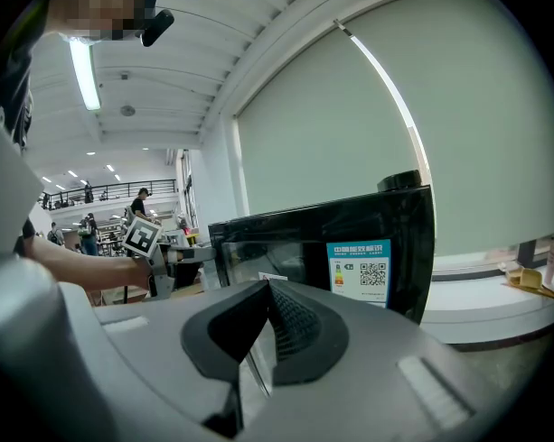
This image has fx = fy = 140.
* **depth at the point at 303,201:** 1.28 m.
* **distance from camera to the point at 339,169:** 0.99 m.
* **camera-to-point at 253,93 distance:** 1.40 m.
